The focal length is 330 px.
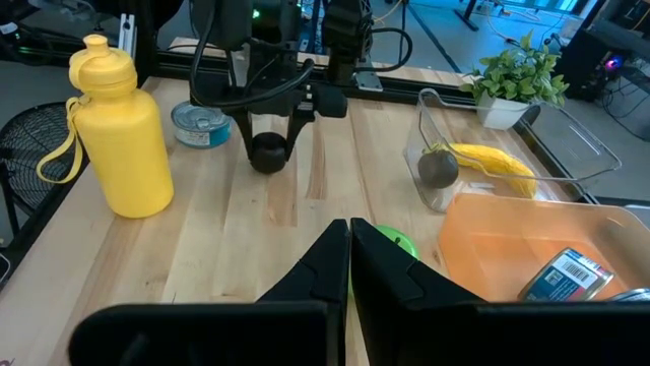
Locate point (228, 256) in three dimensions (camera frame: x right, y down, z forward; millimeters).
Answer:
(-105, 84, 363)

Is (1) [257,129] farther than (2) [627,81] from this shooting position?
No

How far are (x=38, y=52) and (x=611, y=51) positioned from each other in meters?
3.637

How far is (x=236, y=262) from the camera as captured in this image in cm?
35.9

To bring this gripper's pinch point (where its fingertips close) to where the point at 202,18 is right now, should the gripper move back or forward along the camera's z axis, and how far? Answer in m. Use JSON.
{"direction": "forward", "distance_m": 0.193}

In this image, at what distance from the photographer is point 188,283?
335mm

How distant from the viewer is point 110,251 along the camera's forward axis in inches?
13.59

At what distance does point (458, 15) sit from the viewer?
434.7cm

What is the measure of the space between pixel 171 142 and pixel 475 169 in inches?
19.07

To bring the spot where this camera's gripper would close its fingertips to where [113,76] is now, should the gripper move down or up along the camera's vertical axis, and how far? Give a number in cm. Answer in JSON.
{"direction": "up", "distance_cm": 10.6}

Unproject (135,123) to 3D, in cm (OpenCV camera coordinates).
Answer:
(-17.4, -5.2, 30.5)

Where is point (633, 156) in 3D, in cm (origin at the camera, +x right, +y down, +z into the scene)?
(227.0, -17.5, 239.7)

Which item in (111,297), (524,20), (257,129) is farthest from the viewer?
(524,20)

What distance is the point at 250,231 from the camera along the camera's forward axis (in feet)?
1.287

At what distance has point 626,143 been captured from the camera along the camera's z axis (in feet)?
8.242

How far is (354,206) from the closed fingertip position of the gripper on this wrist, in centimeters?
34.1

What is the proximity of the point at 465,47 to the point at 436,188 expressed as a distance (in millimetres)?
3595

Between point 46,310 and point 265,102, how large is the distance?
0.915ft

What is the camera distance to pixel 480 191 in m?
0.514

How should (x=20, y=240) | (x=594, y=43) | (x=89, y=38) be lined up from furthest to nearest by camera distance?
1. (x=594, y=43)
2. (x=20, y=240)
3. (x=89, y=38)

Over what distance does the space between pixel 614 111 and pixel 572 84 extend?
1.363 feet

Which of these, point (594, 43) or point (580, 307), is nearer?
point (580, 307)

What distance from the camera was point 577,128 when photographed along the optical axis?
50.3cm

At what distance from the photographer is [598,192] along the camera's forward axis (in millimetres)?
2012

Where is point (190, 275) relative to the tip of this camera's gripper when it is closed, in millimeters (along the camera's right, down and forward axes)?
(-148, 80, 232)

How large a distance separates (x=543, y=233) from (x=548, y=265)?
0.142m
